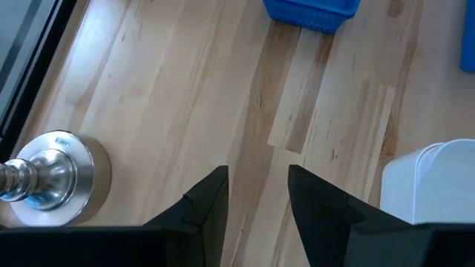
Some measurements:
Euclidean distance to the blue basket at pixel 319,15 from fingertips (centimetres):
25
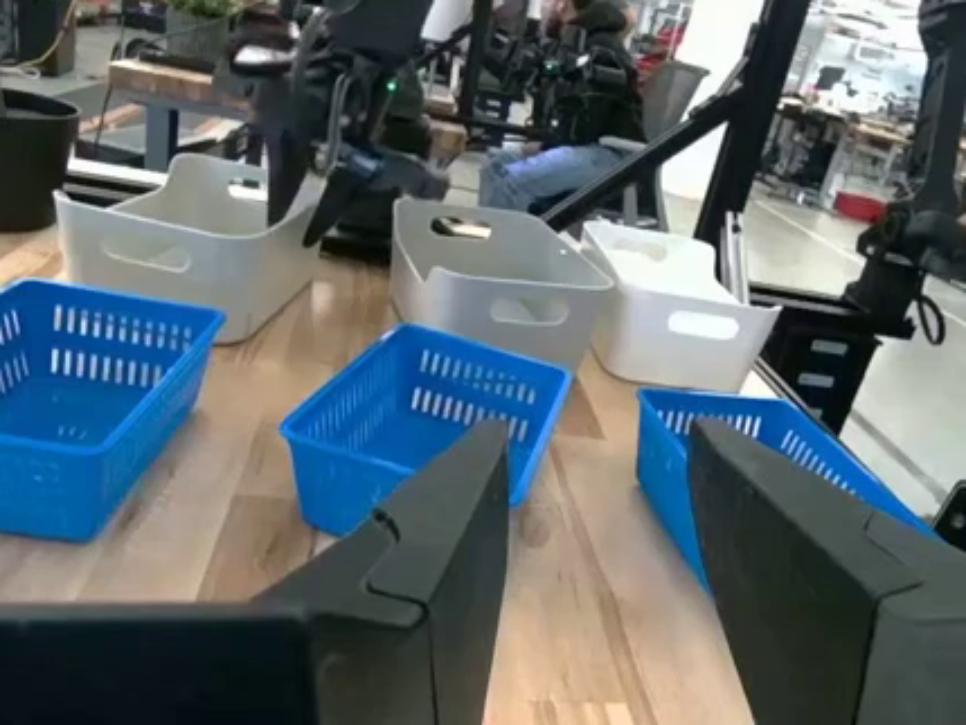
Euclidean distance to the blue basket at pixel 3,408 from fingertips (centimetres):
40
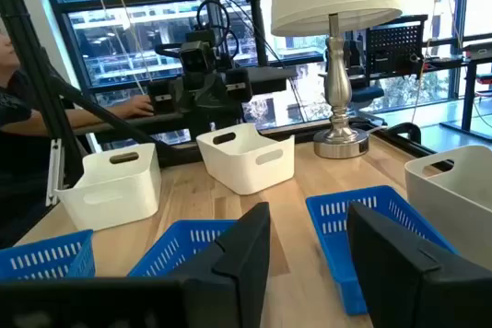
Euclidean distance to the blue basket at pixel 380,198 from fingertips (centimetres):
30
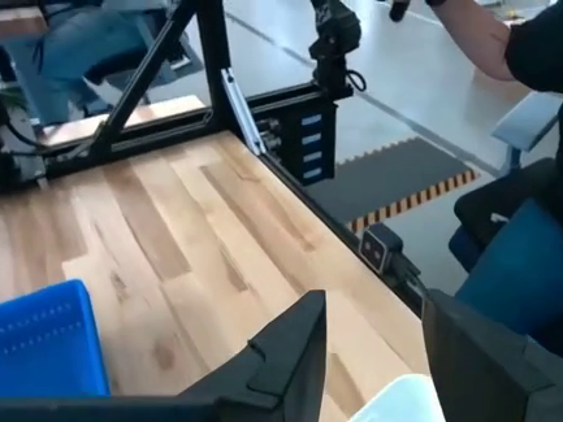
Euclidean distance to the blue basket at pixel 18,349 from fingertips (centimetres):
45
